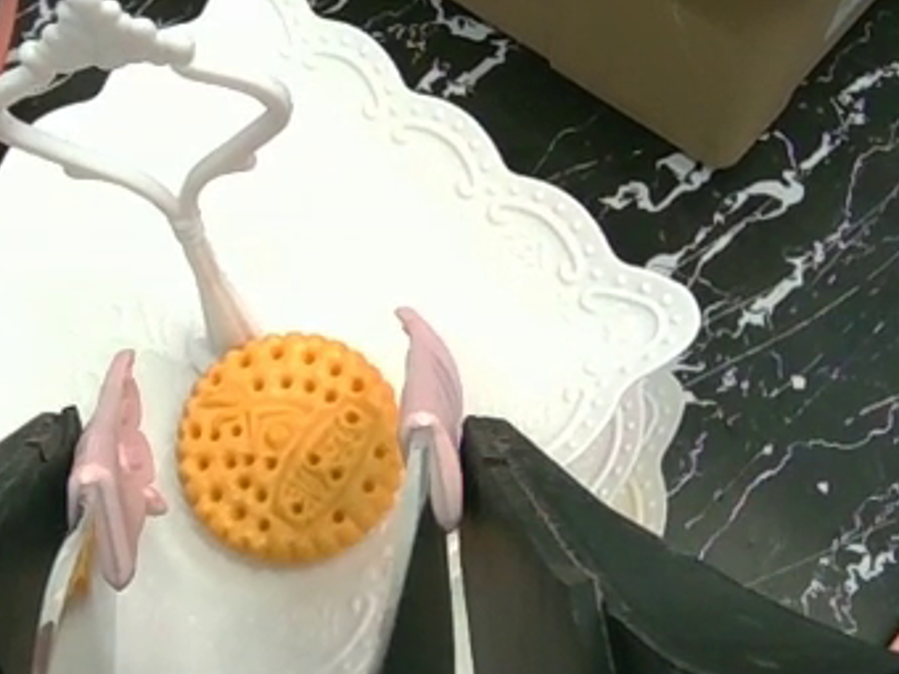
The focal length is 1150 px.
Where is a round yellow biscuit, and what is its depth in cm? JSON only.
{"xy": [286, 453], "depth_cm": 23.5}
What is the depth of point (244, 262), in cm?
25.7
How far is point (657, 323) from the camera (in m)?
0.24
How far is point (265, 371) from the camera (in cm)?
24.2
